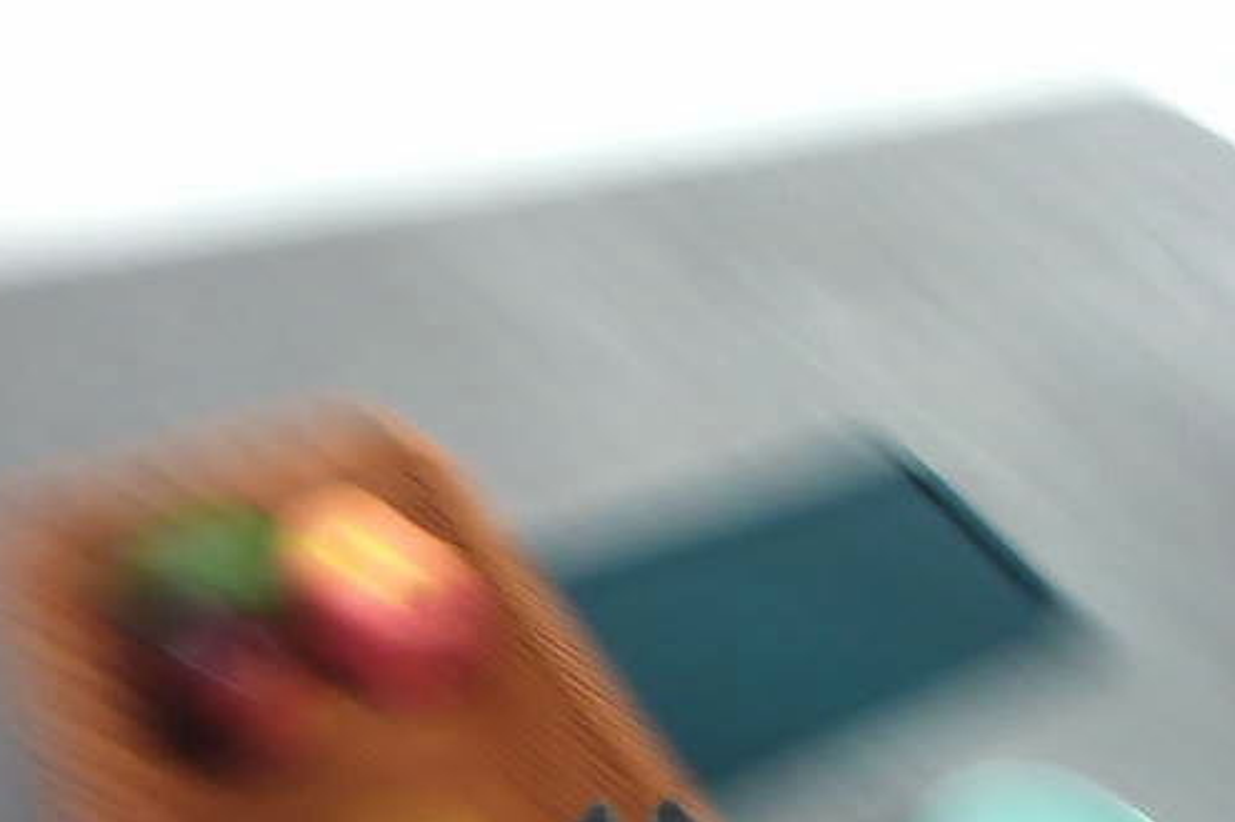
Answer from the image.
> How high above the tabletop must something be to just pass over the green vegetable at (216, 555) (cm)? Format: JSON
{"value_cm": 6.2}
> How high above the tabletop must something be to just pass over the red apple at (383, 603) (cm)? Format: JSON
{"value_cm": 7.5}
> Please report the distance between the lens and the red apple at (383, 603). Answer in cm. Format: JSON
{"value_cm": 45.6}
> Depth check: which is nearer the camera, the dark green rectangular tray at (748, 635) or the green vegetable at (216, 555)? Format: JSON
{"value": "green vegetable"}
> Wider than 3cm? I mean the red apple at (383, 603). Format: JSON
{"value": true}
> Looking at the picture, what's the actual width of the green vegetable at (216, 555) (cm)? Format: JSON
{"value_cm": 6.1}
